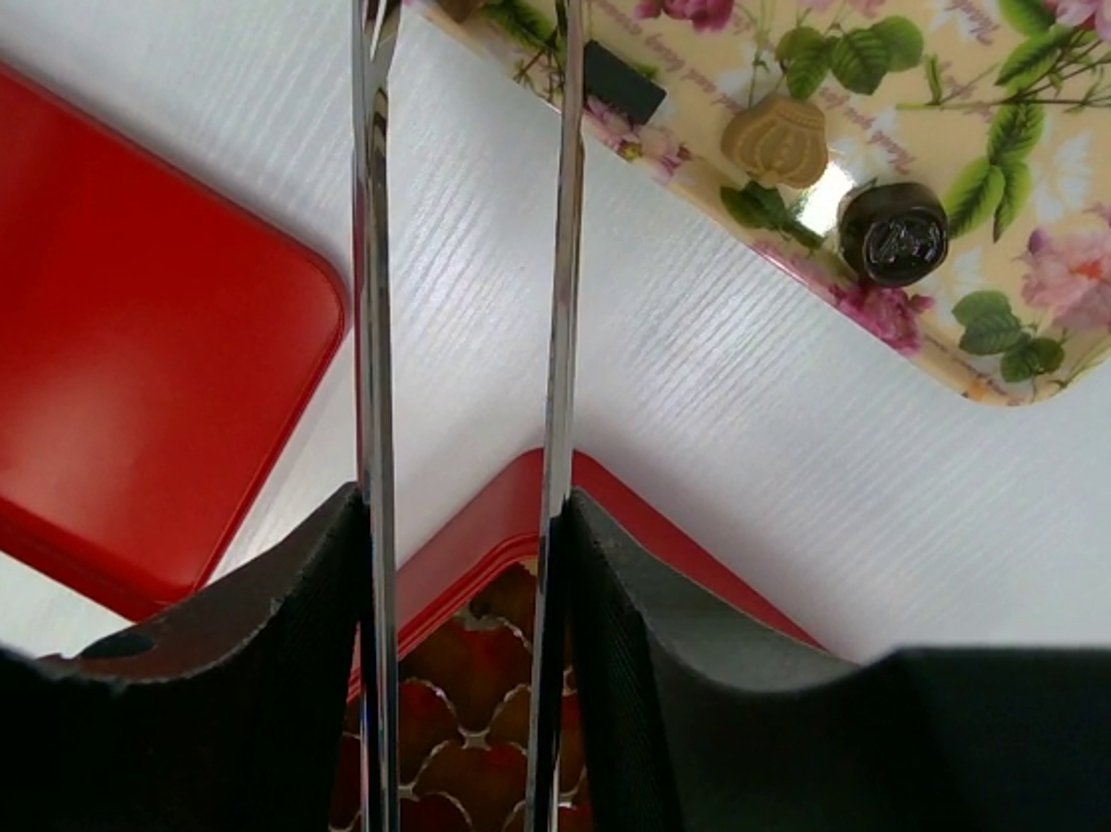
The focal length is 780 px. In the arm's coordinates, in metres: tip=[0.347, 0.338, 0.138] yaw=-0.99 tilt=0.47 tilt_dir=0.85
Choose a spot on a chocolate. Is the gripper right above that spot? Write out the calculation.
Chocolate: at (896, 221)
Going straight down, the gripper lands at: (516, 313)
Gap right in the picture ~ 0.106 m
Gap up in the picture ~ 0.037 m
Picture right, in the arm's axes = (cos(yaw), sin(yaw)) = (cos(-0.99), sin(-0.99)) = (0.549, -0.836)
Picture up, in the arm's axes = (-sin(yaw), cos(yaw)) = (0.836, 0.549)
Move = gap right * picture right + gap up * picture up = 0.106 * (0.549, -0.836) + 0.037 * (0.836, 0.549) = (0.089, -0.068) m
Goal = tip + move = (0.347, 0.338) + (0.089, -0.068) = (0.436, 0.270) m
Length of the move = sqrt(0.089**2 + (-0.068)**2) = 0.112 m
Lined up (within 0.02 m)? 0.112 >= 0.02, so no
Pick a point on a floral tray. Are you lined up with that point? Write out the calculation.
Floral tray: at (948, 52)
Going straight down, the gripper lands at: (516, 313)
Gap right in the picture ~ 0.113 m
Gap up in the picture ~ 0.080 m
Picture right, in the arm's axes = (cos(yaw), sin(yaw)) = (cos(-0.99), sin(-0.99)) = (0.549, -0.836)
Picture up, in the arm's axes = (-sin(yaw), cos(yaw)) = (0.836, 0.549)
Move = gap right * picture right + gap up * picture up = 0.113 * (0.549, -0.836) + 0.080 * (0.836, 0.549) = (0.129, -0.051) m
Goal = tip + move = (0.347, 0.338) + (0.129, -0.051) = (0.476, 0.287) m
Length of the move = sqrt(0.129**2 + (-0.051)**2) = 0.139 m
Lined up (within 0.02 m)? 0.139 >= 0.02, so no
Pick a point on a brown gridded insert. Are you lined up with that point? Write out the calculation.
Brown gridded insert: at (466, 675)
Going straight down, the gripper lands at: (516, 313)
Gap right in the picture ~ -0.012 m
Gap up in the picture ~ -0.122 m
Picture right, in the arm's axes = (cos(yaw), sin(yaw)) = (cos(-0.99), sin(-0.99)) = (0.549, -0.836)
Picture up, in the arm's axes = (-sin(yaw), cos(yaw)) = (0.836, 0.549)
Move = gap right * picture right + gap up * picture up = -0.012 * (0.549, -0.836) + (-0.122) * (0.836, 0.549) = (-0.109, -0.057) m
Goal = tip + move = (0.347, 0.338) + (-0.109, -0.057) = (0.238, 0.281) m
Length of the move = sqrt((-0.109)**2 + (-0.057)**2) = 0.123 m
Lined up (within 0.02 m)? 0.123 >= 0.02, so no
